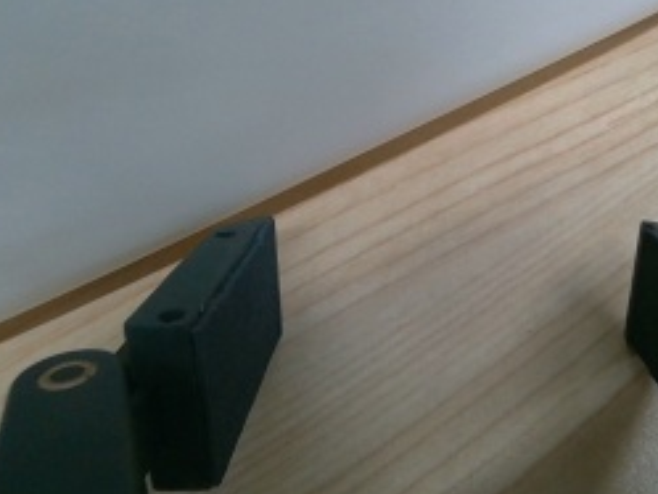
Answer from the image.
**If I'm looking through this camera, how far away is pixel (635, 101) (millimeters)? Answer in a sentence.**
That's 124 millimetres.

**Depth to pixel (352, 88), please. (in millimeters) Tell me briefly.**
97 millimetres, roughly.

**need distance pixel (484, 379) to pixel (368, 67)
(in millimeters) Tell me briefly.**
About 57 millimetres, straight-line.

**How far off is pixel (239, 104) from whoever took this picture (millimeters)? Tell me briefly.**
Around 89 millimetres.

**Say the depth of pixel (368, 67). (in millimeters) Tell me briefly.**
95 millimetres or so.

